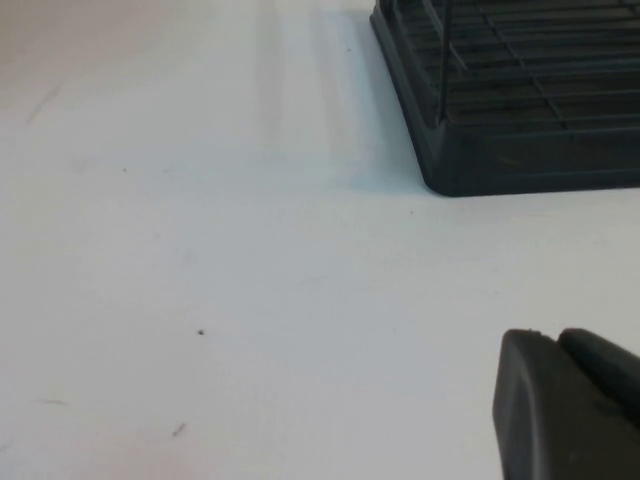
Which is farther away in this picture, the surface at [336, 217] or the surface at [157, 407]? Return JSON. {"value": "surface at [336, 217]"}
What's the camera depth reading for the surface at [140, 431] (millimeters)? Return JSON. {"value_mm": 286}
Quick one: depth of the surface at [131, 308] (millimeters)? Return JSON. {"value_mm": 347}
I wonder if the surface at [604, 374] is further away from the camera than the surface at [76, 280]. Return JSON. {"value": false}
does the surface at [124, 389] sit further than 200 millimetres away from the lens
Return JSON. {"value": true}
